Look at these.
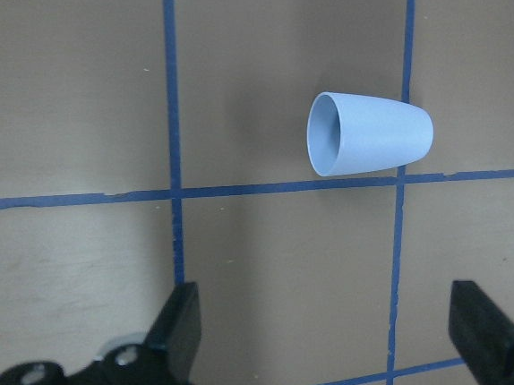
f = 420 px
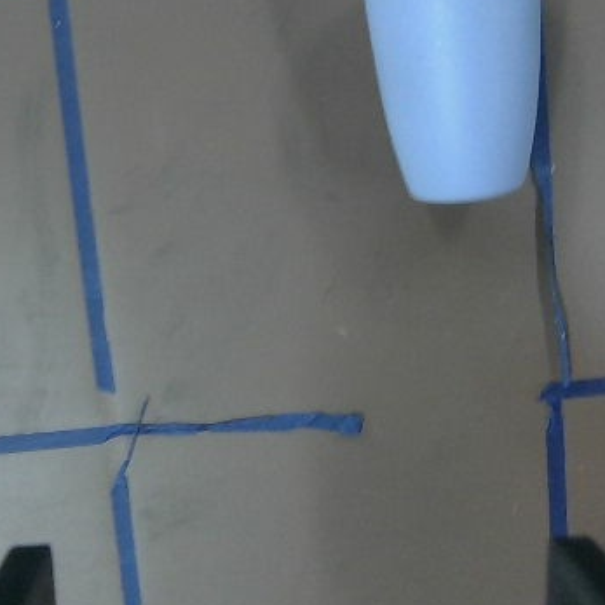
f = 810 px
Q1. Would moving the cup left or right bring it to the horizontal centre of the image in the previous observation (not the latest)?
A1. left

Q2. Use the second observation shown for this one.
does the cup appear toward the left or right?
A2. right

